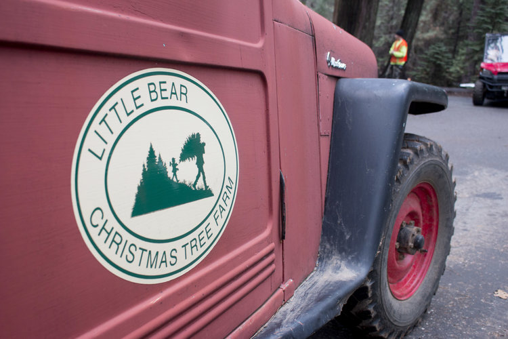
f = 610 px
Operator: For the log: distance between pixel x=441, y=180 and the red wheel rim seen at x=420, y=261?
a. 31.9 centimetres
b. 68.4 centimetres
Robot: a
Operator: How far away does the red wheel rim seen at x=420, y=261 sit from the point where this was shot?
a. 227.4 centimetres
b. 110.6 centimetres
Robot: a
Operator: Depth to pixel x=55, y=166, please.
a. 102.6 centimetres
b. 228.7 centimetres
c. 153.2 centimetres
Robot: a
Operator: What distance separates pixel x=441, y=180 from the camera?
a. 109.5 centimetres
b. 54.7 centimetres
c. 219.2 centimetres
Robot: c
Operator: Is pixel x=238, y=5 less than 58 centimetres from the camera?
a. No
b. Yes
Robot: a
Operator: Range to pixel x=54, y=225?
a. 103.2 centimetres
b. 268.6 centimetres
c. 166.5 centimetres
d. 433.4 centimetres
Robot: a
